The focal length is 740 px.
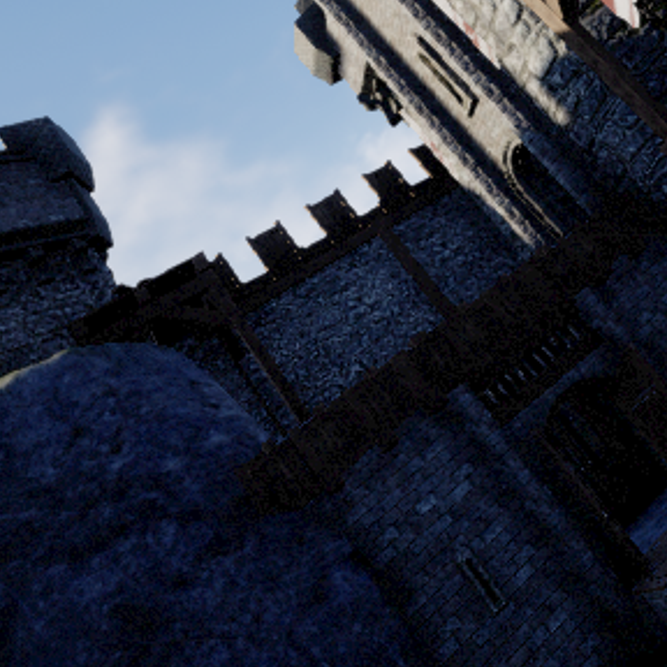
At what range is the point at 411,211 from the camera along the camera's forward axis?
2179cm

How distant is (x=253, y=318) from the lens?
67.8ft

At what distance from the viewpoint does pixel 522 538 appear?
1207cm

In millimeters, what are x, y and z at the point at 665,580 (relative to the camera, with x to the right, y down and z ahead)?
(4578, 3295, 10347)

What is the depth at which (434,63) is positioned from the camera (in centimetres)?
1811

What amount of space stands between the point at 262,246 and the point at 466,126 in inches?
282

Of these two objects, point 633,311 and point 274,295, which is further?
point 274,295

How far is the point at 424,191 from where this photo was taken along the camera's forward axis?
23.3 m

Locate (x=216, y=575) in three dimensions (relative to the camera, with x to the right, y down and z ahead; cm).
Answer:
(-139, 304, 1124)

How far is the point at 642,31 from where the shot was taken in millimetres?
13200

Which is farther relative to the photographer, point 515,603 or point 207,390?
point 207,390

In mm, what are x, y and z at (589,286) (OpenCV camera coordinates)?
(4854, -884, 13533)

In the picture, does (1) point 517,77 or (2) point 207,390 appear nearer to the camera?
(2) point 207,390

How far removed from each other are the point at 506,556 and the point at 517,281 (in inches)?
181

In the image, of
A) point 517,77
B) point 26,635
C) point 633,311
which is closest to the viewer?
point 26,635

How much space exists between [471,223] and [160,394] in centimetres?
1157

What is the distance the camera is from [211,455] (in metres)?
12.8

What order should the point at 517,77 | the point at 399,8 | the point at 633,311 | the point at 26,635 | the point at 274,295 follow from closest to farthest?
the point at 26,635, the point at 633,311, the point at 517,77, the point at 399,8, the point at 274,295

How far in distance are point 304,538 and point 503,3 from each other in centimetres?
1115

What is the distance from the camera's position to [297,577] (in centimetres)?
1133

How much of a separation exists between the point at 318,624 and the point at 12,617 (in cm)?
384

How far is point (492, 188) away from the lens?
61.1 ft

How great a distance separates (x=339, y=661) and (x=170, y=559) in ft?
8.59
